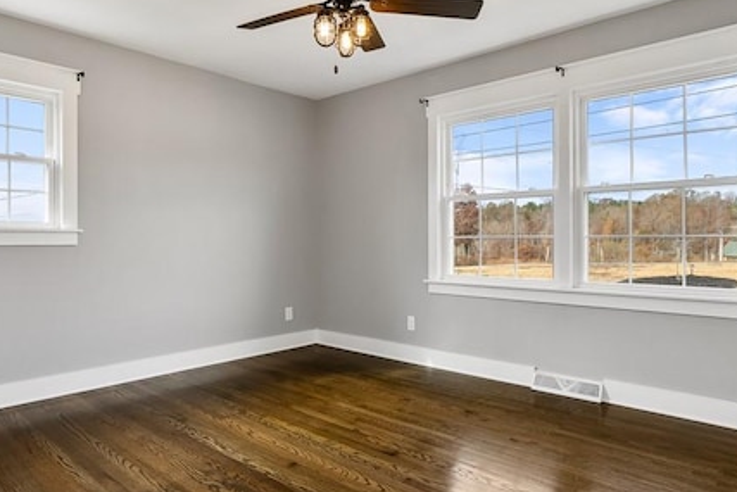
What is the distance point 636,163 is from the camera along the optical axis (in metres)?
3.43

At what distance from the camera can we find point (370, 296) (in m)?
5.03

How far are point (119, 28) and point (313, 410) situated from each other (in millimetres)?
3081

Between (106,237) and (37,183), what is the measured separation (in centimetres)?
59

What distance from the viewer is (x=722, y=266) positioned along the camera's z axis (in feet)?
10.1

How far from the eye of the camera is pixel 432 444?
2815mm

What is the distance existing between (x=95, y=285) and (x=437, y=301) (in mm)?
2807

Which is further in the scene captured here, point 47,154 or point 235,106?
point 235,106

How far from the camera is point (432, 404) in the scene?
3.48 metres

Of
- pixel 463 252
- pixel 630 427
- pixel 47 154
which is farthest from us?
pixel 463 252

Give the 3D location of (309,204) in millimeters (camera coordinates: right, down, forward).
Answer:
(-644, -457, 5504)

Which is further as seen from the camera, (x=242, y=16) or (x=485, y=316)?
(x=485, y=316)

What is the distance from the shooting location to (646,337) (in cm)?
333

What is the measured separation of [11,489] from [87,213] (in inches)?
82.4

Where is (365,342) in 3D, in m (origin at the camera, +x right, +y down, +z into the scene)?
(-0.03, 0.98, 5.06)

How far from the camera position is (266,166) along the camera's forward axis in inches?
200

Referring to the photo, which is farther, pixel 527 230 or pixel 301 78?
pixel 301 78

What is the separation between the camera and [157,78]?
424cm

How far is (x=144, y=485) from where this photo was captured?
2.37 m

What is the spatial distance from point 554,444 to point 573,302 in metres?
1.20

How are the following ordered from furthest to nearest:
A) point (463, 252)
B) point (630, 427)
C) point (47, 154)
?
point (463, 252) > point (47, 154) > point (630, 427)

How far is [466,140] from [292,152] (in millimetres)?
1926

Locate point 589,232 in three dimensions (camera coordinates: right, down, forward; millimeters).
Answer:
(1636, -101, 3651)
